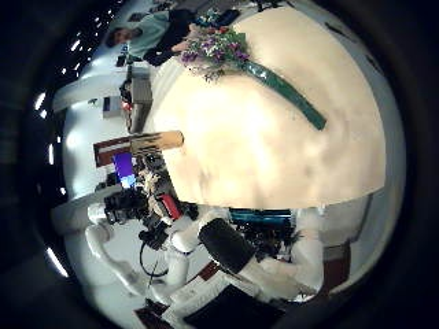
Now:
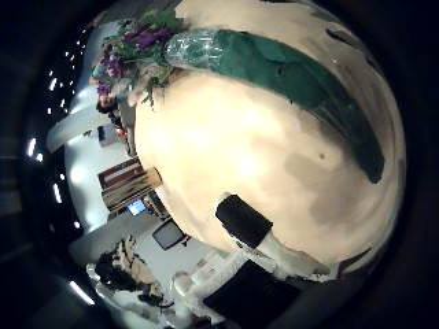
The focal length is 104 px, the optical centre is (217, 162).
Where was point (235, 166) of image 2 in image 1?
[255, 123]
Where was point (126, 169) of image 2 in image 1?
[123, 144]
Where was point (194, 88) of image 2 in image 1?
[242, 83]
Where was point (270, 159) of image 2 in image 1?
[273, 120]
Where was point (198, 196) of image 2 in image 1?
[221, 147]
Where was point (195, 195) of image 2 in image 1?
[219, 147]
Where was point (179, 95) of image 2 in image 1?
[230, 83]
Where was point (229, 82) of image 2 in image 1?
[262, 86]
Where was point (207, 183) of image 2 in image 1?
[234, 134]
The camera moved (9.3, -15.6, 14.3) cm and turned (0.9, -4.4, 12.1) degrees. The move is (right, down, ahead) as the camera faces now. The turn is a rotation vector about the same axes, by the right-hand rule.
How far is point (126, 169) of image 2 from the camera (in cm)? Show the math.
Match in image 1: (123, 144)
Lens distortion: too large to triangulate
Estimated depth ~ 320.4 cm
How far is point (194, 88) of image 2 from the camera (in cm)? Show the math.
Match in image 1: (242, 83)
Lens distortion: too large to triangulate
Estimated depth ~ 15.4 cm
